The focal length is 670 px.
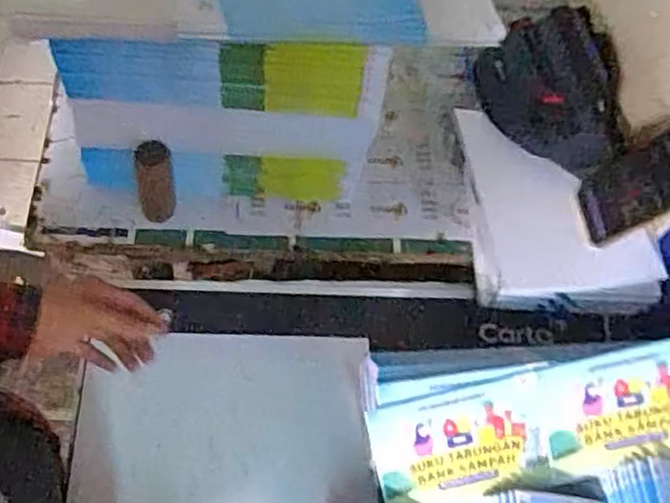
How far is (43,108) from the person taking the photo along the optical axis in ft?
6.474

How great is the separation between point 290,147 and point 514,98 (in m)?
0.280

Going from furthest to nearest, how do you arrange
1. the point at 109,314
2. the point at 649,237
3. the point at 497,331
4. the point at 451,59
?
the point at 451,59
the point at 497,331
the point at 649,237
the point at 109,314

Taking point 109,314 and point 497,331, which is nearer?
point 109,314

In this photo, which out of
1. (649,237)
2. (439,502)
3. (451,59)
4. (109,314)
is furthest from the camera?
(451,59)

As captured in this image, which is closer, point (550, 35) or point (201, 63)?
point (201, 63)

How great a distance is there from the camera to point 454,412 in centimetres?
62.1

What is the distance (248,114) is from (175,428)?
1.118 ft

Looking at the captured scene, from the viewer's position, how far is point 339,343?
779 mm

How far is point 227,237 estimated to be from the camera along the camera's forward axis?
31.31 inches

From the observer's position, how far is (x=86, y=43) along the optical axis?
0.602 m

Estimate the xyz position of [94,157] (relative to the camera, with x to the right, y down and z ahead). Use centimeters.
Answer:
(-27.9, -10.9, 74.8)

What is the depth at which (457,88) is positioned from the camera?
3.116 feet

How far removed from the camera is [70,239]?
2.518 feet

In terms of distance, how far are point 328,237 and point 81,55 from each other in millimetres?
351

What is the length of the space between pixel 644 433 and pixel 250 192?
0.470 meters

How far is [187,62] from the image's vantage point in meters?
0.629

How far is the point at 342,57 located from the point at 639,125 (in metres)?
0.414

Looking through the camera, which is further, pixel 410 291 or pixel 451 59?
pixel 451 59

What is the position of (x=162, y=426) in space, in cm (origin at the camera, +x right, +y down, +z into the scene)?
(-18.5, 18.7, 68.8)

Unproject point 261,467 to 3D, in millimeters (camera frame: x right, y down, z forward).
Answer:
(-78, 227, 689)

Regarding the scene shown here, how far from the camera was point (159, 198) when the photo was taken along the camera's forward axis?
2.582 ft

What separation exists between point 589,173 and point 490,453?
34.0cm
